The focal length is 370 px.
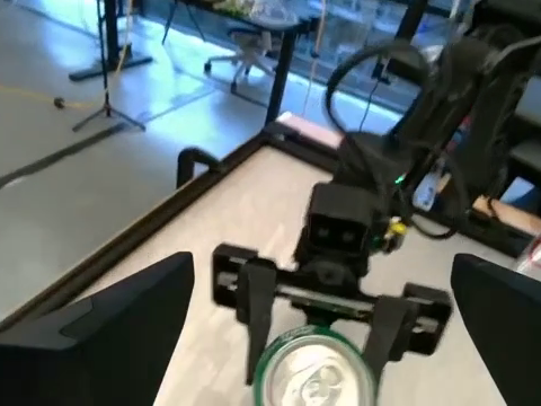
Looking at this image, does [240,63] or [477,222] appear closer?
[477,222]

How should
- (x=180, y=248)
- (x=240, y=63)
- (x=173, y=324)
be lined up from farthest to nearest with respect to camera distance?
(x=240, y=63) > (x=180, y=248) > (x=173, y=324)

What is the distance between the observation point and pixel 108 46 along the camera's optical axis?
8.582 feet

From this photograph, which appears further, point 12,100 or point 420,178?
point 12,100

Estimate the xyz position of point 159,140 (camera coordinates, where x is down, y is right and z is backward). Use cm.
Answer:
(-37.0, -65.7, -217.6)

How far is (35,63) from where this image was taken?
258.5 centimetres

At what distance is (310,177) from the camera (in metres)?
0.658

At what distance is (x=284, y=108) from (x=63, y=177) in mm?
1557

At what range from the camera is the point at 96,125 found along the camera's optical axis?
2164 millimetres

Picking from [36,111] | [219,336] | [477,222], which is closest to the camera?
[219,336]

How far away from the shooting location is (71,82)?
248.3 cm

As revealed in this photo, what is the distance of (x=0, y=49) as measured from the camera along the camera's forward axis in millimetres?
2641

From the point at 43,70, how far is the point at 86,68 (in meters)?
0.274

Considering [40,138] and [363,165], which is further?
[40,138]

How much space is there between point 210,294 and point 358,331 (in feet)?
0.584

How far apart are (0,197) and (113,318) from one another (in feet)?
6.219

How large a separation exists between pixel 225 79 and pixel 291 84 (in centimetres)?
54.9

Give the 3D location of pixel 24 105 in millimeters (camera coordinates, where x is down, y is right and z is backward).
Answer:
(-577, -1457, -2172)

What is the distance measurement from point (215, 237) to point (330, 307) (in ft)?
0.854

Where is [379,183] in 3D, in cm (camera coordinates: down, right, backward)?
(-1.6, 8.6, -28.7)

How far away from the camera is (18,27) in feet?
9.802

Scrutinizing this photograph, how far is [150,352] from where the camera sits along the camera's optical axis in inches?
3.21

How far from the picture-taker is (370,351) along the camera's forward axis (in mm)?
232
